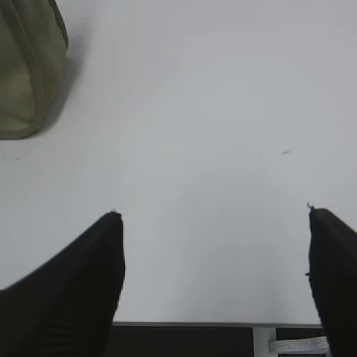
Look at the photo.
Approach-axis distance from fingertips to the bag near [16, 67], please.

The fingertips would come level with the bag near [16, 67] after a forward move of 0.295 meters.

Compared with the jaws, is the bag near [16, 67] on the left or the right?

Relative to the end effector, the bag near [16, 67] falls on the left.

